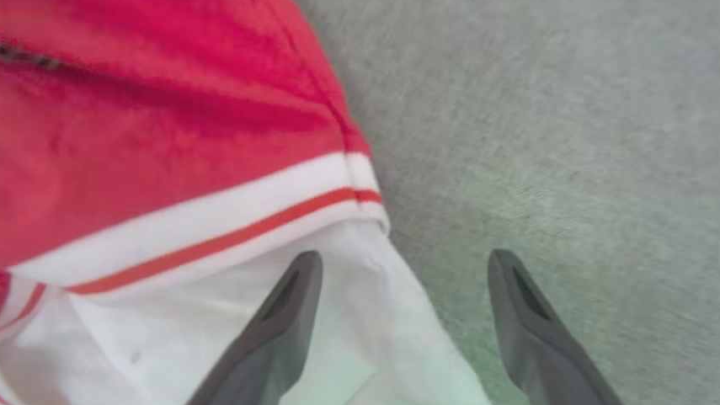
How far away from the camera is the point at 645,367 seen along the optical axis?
0.403ft

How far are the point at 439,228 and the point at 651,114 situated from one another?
0.275ft

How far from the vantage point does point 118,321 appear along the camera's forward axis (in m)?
0.11

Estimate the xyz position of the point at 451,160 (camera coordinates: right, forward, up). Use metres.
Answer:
(0.030, 0.134, 0.014)

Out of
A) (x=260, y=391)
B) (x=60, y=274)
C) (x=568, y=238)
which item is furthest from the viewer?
(x=568, y=238)

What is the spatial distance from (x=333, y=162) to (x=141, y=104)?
5.3 centimetres

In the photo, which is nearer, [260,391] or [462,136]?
[260,391]

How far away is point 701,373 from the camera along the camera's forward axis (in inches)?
4.78

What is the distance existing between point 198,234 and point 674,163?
5.90 inches

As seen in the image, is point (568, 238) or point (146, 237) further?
point (568, 238)

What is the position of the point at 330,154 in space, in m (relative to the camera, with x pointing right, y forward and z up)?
(-0.007, 0.110, 0.012)

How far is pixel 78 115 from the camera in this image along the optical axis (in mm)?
112

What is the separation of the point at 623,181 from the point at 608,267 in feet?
0.10

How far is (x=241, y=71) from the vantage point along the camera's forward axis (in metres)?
0.12

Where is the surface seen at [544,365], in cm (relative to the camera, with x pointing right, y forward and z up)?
(3.4, 7.2, -3.0)

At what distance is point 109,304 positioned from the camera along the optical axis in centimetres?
10.7

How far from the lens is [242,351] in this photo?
77 mm

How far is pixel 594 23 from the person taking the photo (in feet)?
0.46

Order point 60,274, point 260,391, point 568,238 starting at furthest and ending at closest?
1. point 568,238
2. point 60,274
3. point 260,391

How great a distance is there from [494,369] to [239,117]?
0.11 metres

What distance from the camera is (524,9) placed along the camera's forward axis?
0.14m

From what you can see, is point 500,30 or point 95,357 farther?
point 500,30

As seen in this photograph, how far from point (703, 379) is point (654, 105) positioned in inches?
3.67
